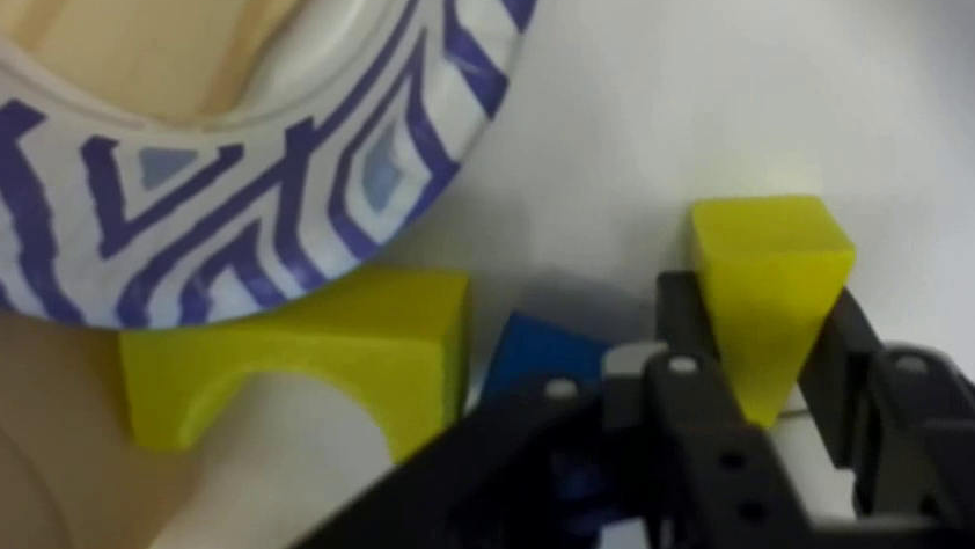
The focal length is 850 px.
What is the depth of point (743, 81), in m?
0.166
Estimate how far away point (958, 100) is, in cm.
16.5
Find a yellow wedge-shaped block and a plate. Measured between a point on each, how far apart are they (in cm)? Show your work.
Yellow wedge-shaped block: at (776, 254), depth ≈ 14.8 cm
Plate: at (87, 217), depth ≈ 14.9 cm
Gap in the image plane ≈ 12.1 cm
Depth gap = 14.9 − 14.8 = 0.1 cm
Straight-line distance = √(gap in the image plane² + depth gap²) = √(12.1² + 0.1²) = 12.1 cm
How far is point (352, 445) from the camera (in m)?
0.195
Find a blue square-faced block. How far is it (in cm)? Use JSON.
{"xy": [540, 352], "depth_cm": 16.7}
